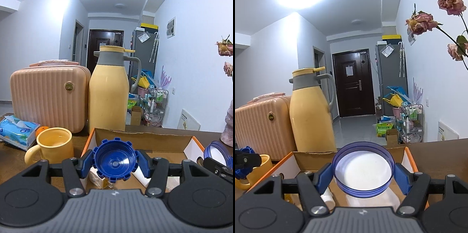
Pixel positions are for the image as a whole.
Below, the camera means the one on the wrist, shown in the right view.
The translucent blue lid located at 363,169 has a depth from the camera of 14 cm.
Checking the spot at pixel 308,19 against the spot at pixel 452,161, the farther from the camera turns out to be the spot at pixel 308,19.
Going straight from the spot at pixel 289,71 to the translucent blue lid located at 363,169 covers 294 cm.
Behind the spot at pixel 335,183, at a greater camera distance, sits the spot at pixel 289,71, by 229 cm.
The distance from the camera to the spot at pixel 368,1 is 238 cm.
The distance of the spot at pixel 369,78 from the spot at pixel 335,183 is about 443 cm.
